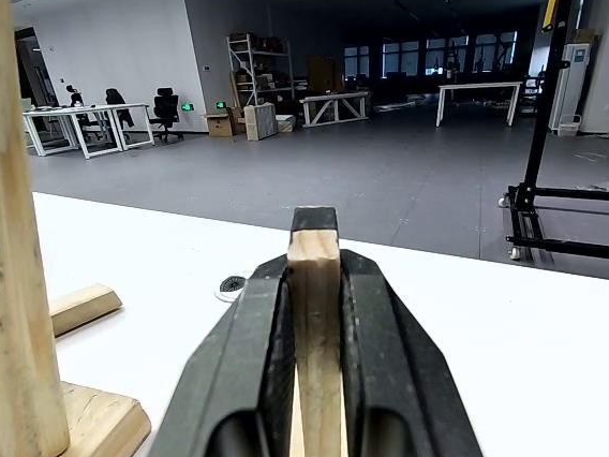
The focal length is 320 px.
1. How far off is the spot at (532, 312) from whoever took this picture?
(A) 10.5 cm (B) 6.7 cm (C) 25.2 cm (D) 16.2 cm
C
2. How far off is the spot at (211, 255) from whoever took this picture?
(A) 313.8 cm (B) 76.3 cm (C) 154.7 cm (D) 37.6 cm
D
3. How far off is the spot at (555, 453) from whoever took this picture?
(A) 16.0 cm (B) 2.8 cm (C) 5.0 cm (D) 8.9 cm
A
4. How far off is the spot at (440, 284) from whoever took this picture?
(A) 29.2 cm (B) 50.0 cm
A
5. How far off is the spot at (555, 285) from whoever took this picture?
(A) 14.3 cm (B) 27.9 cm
B
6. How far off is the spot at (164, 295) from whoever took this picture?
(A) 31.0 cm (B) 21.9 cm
A
